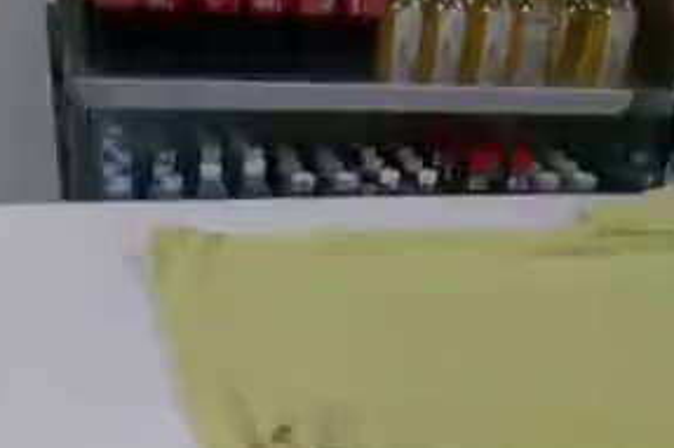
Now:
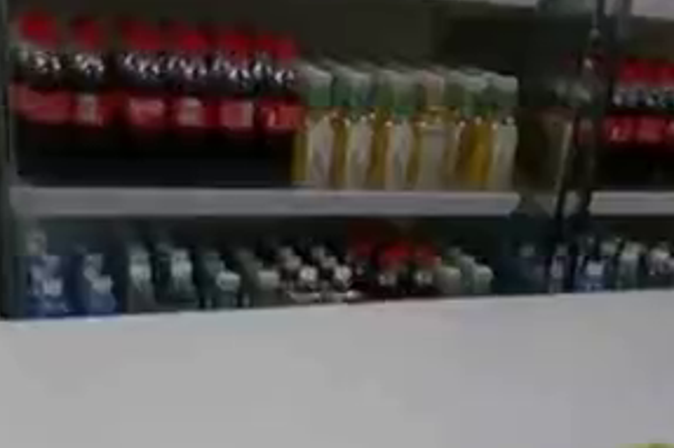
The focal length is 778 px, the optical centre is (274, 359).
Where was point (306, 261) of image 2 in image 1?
[389, 163]
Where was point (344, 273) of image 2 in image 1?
[429, 176]
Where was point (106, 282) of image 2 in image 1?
[177, 180]
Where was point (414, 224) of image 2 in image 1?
[511, 124]
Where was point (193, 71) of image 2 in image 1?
out of view
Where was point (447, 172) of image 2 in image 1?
[551, 65]
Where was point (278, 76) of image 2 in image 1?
out of view
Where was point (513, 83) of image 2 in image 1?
out of view
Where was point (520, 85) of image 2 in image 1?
out of view
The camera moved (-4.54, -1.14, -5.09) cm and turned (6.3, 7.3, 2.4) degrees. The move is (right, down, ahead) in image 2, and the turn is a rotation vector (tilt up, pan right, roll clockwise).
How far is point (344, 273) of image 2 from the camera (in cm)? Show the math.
In image 1: (429, 176)
Lens distortion: small
Without the rotation = (429, 176) rotated by (-6.3, -7.3, -2.4) degrees = (320, 263)
Shift in x = 320 - 344 = -24 px
Pixels from centre = 320 - 274 = 46 px
Depth = (focal length · move right - pixels from centre · move ahead) / shift = (778 · (-4.54) - 46 · (-5.09)) / (-24) = (-3532.12 - (-234.14)) / (-24) = -3297.98 / (-24) = 137.4 cm
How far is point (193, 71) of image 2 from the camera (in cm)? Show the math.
In image 1: out of view, so can't triangulate
Estimated depth ≈ 119.5 cm
